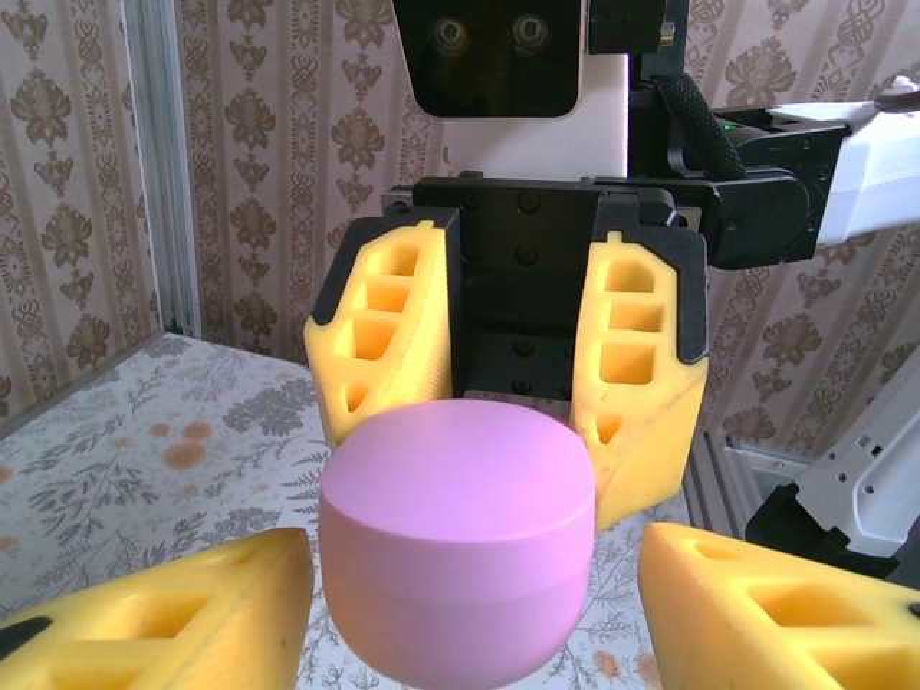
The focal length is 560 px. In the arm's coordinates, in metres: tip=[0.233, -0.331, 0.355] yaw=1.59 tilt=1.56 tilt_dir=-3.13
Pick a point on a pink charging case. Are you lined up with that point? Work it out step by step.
Pink charging case: at (457, 539)
Where the gripper would land, going straight down: (475, 550)
Offset right in the image ≈ -0.005 m
Offset up in the image ≈ -0.022 m
Image right, in the arm's axes = (cos(yaw), sin(yaw)) = (cos(1.59), sin(1.59)) = (-0.019, 1.000)
Image up, in the arm's axes = (-sin(yaw), cos(yaw)) = (-1.000, -0.019)
Move = offset right × image right + offset up × image up = -0.005 × (-0.019, 1.000) + (-0.022) × (-1.000, -0.019) = (0.022, -0.005) m
New position = tip + move = (0.233, -0.331) + (0.022, -0.005) = (0.255, -0.336) m
Length of the move = √(0.022² + (-0.005)²) = 0.023 m
Lined up (within 0.02 m)? 0.023 ≥ 0.02, so no
